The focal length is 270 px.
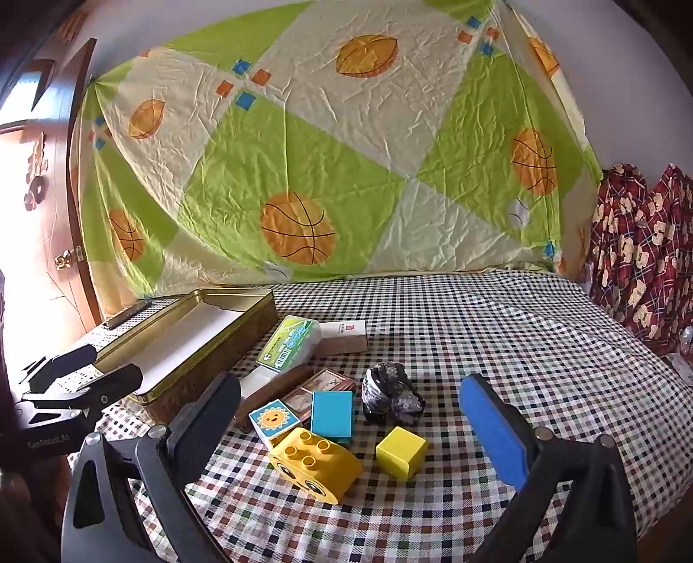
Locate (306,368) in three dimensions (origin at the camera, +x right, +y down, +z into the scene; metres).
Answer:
(-0.045, 0.074, 0.269)

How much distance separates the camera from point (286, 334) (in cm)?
30.1

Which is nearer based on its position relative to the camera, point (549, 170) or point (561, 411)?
point (561, 411)

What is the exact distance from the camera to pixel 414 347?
0.325 m

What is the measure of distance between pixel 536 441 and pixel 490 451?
1.9cm

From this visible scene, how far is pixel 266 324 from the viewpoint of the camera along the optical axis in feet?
1.303

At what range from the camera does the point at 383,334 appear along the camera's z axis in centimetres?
36.1

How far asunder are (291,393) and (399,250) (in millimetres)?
384

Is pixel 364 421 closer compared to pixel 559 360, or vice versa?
pixel 364 421

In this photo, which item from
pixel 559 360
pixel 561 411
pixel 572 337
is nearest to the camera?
pixel 561 411

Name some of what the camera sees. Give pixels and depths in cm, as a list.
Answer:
- gold tin (211, 345): 27.8 cm
- checked counter (498, 347): 29.5 cm

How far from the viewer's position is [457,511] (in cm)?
12.4

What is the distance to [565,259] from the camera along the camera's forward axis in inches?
19.05

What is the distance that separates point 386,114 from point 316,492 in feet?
1.893

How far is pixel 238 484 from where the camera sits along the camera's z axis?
0.515 feet

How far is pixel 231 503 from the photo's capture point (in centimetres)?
14.0

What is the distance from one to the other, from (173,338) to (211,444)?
0.394m

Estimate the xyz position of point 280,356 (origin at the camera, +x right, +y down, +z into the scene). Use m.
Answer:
(-0.076, 0.063, 0.280)
